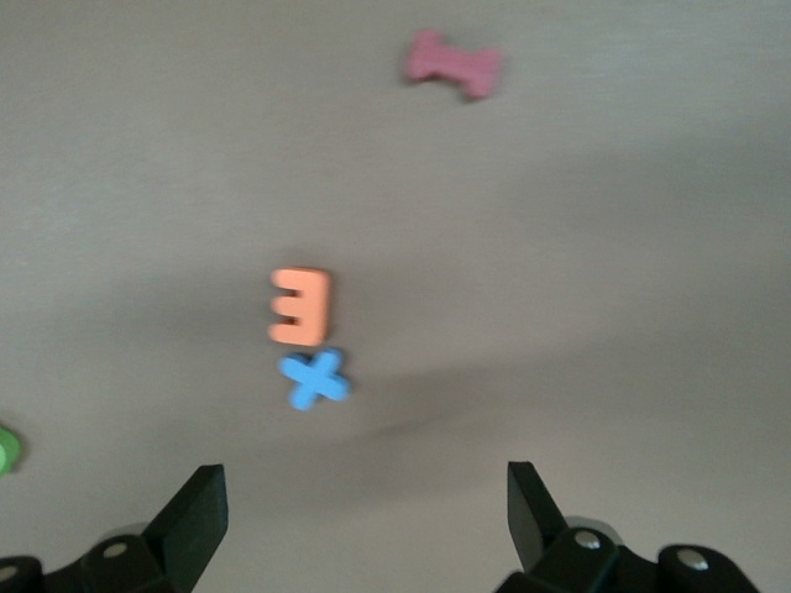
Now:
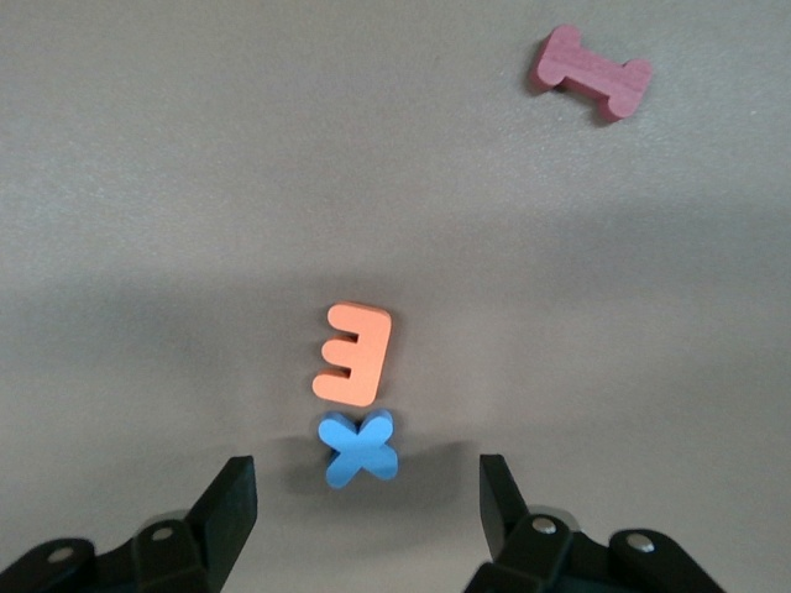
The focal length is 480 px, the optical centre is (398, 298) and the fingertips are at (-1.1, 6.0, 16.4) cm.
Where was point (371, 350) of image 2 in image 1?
[314, 302]
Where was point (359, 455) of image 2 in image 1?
[316, 384]
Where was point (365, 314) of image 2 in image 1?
[304, 275]
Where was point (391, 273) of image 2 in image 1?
[322, 241]
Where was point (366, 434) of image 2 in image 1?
[319, 367]
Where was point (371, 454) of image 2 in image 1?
[326, 382]
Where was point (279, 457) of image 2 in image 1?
[253, 390]
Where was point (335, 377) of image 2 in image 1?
[286, 325]
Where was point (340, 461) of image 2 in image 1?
[301, 389]
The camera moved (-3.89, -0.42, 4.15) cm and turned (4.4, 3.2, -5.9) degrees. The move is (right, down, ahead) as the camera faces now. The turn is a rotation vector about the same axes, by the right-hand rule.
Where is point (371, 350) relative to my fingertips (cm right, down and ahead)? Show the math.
Match in image 1: (314, 302)
Lens distortion: small
With the camera's turn undone = (314, 302) rotated by (-4.4, -3.2, 5.9) degrees = (284, 329)
Disparity in x = 284 - 371 = -87 px
Pixels from centre = 284 - 398 = -114 px
Depth = (focal length × move right - pixels from centre × move ahead) / disparity = (480 × (-3.89) - (-114) × 4.15) / (-87) = (-1867.2 - (-473.1)) / (-87) = -1394.1 / (-87) = 16.0 cm
Right of the camera = (x - centre x) × depth / focal length = (371 - 398) × 16.0 / 480 = -0.9 cm
Down from the camera = (y - centre y) × depth / focal length = (350 - 298) × 16.0 / 480 = 1.7 cm
Offset = (right, down, depth) - fingertips = (-0.9, 1.7, 16.0) - (-1.1, 6.0, 16.4) = (0.2, -4.3, -0.4) cm
Would the fingertips close on that exact spot? no
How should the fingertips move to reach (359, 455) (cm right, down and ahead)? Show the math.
Match in image 1: (316, 384)
Lens distortion: small
With the camera's turn undone = (316, 384) rotated by (-4.4, -3.2, 5.9) degrees = (276, 413)
Disparity in x = 276 - 359 = -83 px
Pixels from centre = 276 - 398 = -122 px
Depth = (focal length × move right - pixels from centre × move ahead) / disparity = (480 × (-3.89) - (-122) × 4.15) / (-83) = (-1867.2 - (-506.3)) / (-83) = -1360.9 / (-83) = 16.4 cm
Right of the camera = (x - centre x) × depth / focal length = (359 - 398) × 16.4 / 480 = -1.3 cm
Down from the camera = (y - centre y) × depth / focal length = (455 - 298) × 16.4 / 480 = 5.4 cm
Offset = (right, down, depth) - fingertips = (-1.3, 5.4, 16.4) - (-1.1, 6.0, 16.4) = (-0.2, -0.6, 0.0) cm
Would the fingertips close on that exact spot? yes
